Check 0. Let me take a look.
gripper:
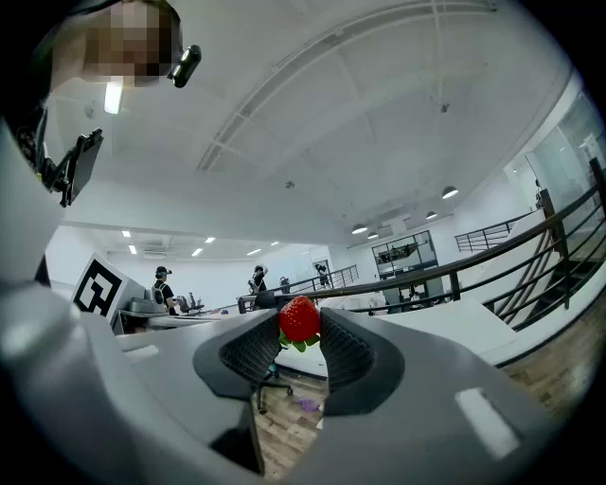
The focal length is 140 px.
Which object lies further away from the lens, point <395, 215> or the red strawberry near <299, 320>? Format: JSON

{"answer": "point <395, 215>"}

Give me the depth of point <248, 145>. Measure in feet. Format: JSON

{"answer_ft": 7.3}

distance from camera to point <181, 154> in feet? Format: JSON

{"answer_ft": 5.8}

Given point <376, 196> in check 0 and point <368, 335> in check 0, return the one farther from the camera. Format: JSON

{"answer": "point <376, 196> in check 0"}

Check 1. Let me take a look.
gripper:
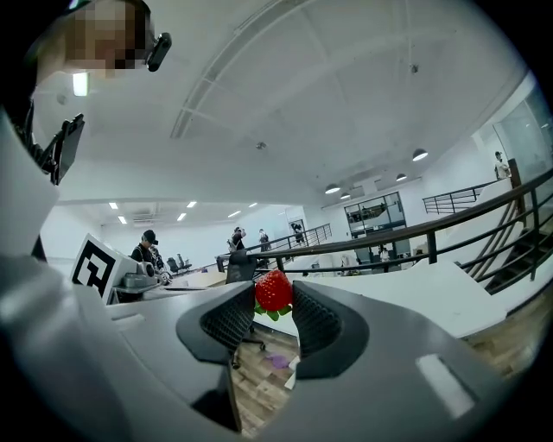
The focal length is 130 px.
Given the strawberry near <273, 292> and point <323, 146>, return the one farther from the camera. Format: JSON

{"answer": "point <323, 146>"}

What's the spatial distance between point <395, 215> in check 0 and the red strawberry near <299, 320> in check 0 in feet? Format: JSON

{"answer_ft": 25.0}

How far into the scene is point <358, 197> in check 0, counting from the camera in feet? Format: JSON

{"answer_ft": 15.7}

